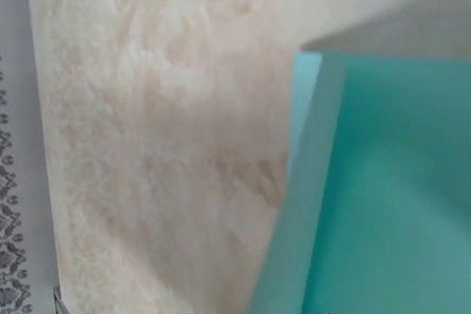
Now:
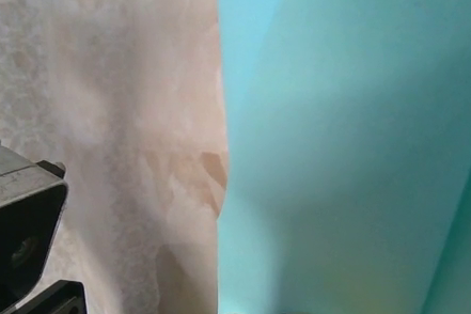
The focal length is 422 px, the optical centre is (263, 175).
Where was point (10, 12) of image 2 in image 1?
[103, 61]
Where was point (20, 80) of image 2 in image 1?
[106, 112]
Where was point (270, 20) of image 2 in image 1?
[303, 87]
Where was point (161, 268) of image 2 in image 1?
[222, 242]
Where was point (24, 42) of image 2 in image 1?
[114, 84]
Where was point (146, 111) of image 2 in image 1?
[219, 135]
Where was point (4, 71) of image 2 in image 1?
[90, 104]
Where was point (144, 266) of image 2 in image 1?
[208, 243]
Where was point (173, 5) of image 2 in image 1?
[244, 72]
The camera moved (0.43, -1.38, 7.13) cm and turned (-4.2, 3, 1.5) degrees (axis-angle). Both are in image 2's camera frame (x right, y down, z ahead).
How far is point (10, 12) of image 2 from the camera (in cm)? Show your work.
Same point in image 1: (103, 61)
Lens distortion: small
Corrected for the turn = (103, 61) rotated by (4.2, -3, -1.5) degrees = (70, 29)
Disparity in x = 70 - 10 = 60 px
Pixels from centre = 70 - 263 = -193 px
Depth = (focal length * move right - pixels from centre * move ahead) / disparity = (422 * 0.43 - (-193) * 7.13) / 60 = (181.46 - (-1376.09)) / 60 = 1557.55 / 60 = 26.0 cm
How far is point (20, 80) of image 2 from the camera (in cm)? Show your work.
Same point in image 1: (106, 112)
Lens distortion: small
Corrected for the turn = (106, 112) rotated by (4.2, -3, -1.5) degrees = (76, 83)
Disparity in x = 76 - 20 = 56 px
Pixels from centre = 76 - 263 = -187 px
Depth = (focal length * move right - pixels from centre * move ahead) / disparity = (422 * 0.43 - (-187) * 7.13) / 56 = (181.46 - (-1333.31)) / 56 = 1514.77 / 56 = 27.0 cm
